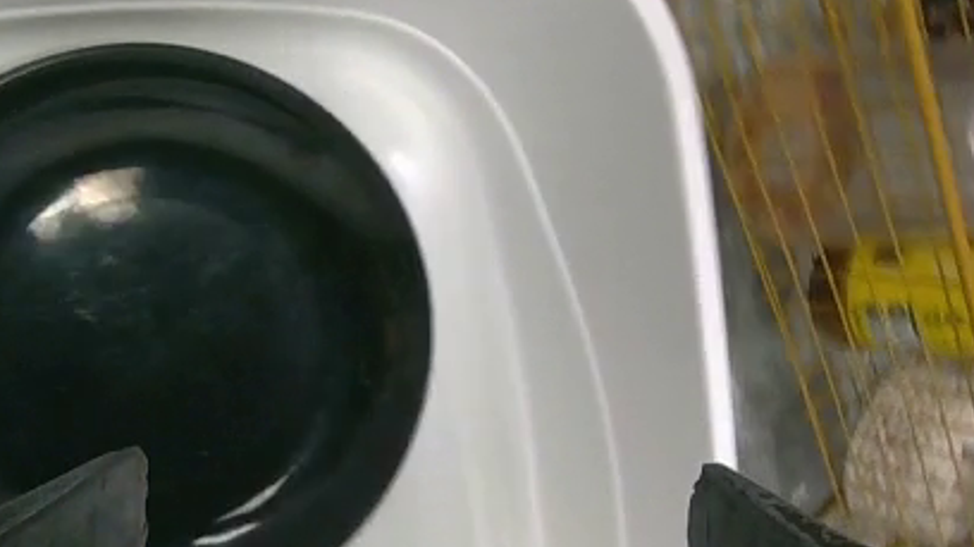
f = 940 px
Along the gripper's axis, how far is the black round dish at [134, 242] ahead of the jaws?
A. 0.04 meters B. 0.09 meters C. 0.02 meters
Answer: B. 0.09 meters
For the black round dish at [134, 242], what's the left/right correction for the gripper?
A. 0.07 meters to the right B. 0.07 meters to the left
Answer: B. 0.07 meters to the left
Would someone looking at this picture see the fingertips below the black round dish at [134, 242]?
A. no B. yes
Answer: B. yes
